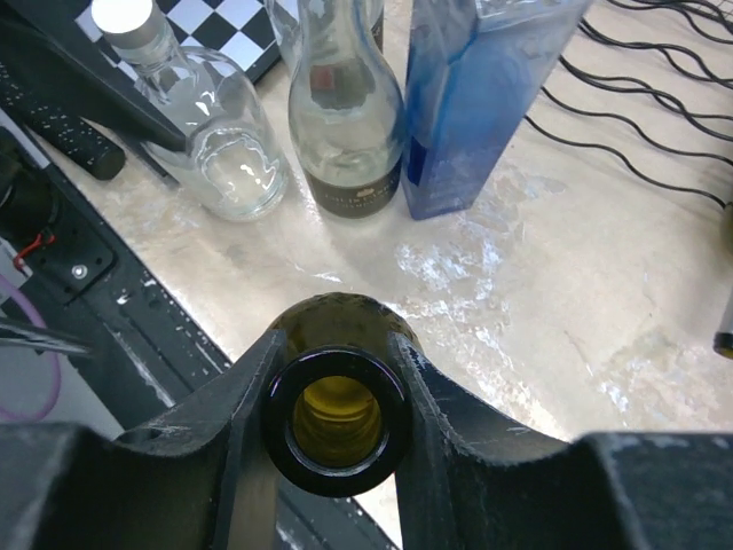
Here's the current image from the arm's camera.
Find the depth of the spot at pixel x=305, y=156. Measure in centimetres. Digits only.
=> 34.4
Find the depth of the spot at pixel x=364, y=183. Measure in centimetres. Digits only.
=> 36.5
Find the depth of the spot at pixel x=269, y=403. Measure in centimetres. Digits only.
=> 10.6
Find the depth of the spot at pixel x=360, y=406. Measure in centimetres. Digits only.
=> 11.9
